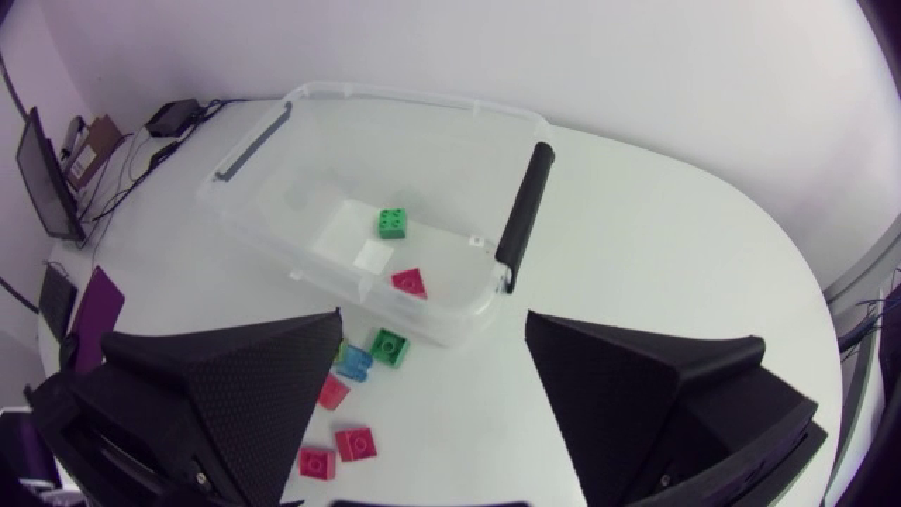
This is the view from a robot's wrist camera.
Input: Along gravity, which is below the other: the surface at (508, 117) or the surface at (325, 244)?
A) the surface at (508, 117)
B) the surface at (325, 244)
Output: B
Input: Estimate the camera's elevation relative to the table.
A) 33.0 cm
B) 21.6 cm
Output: A
